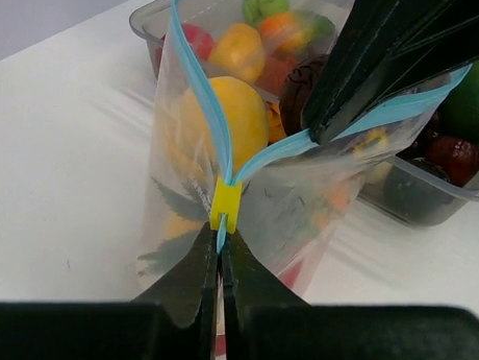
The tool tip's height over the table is 0.193 m.
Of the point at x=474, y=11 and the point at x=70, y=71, the point at x=474, y=11 is higher.
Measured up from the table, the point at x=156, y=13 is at 0.082 m.
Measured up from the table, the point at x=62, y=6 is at 0.036 m.
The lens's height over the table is 0.318 m.
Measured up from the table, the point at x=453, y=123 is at 0.064 m.
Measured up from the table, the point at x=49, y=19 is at 0.026 m.
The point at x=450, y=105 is 0.076 m above the table.
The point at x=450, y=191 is 0.084 m above the table.
